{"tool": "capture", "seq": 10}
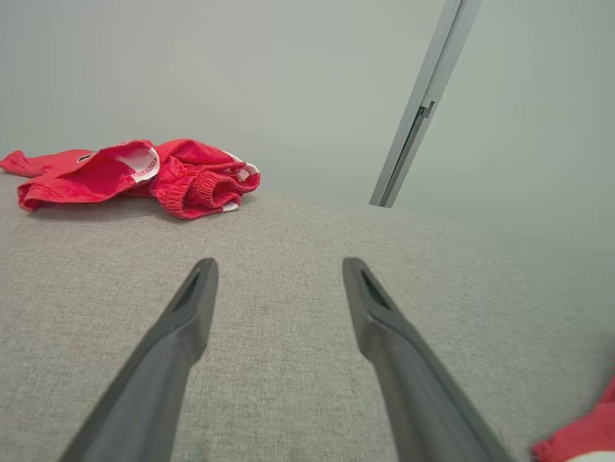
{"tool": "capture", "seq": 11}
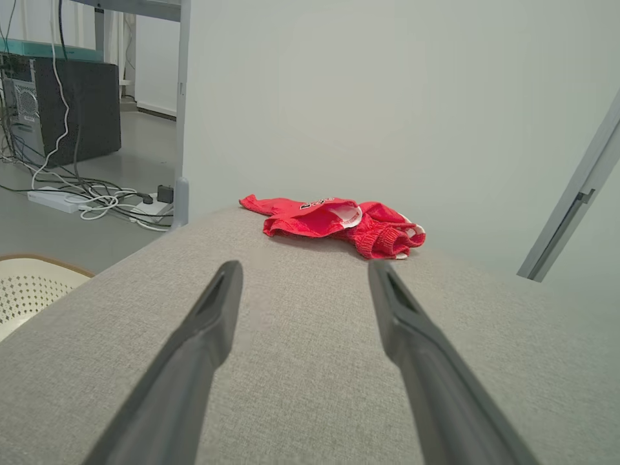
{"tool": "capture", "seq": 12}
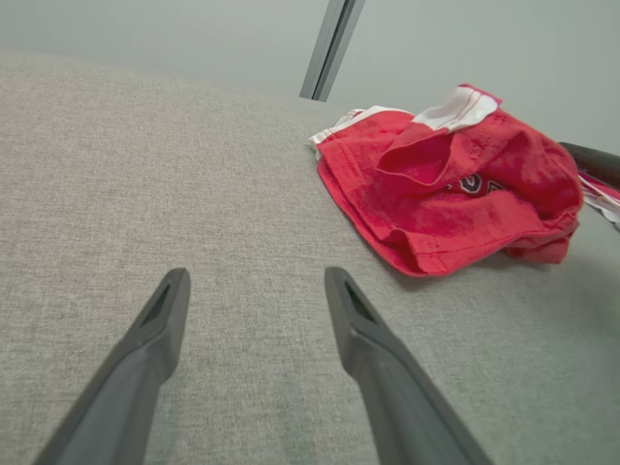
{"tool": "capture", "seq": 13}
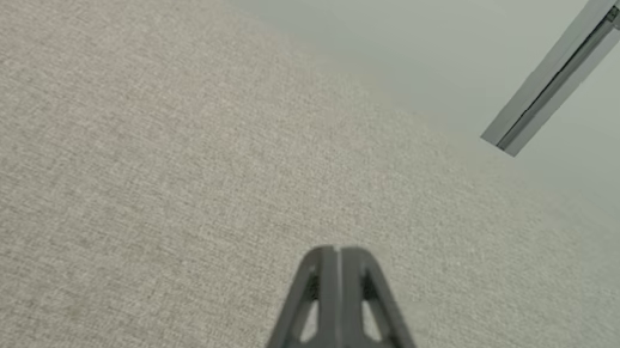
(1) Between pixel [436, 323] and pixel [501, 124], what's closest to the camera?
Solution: Pixel [436, 323].
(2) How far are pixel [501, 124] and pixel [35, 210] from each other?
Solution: Approximately 72.5 cm.
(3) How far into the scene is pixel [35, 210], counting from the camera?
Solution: Approximately 21.3 cm.
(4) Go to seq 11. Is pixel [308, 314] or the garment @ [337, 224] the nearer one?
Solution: Pixel [308, 314].
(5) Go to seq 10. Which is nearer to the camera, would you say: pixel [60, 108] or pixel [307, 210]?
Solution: Pixel [307, 210].
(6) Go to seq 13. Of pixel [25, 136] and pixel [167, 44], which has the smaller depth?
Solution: Pixel [25, 136].
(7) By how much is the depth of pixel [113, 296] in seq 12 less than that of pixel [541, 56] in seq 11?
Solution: 51.4 cm.
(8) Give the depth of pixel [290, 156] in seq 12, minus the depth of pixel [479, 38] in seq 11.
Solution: -40.0 cm.
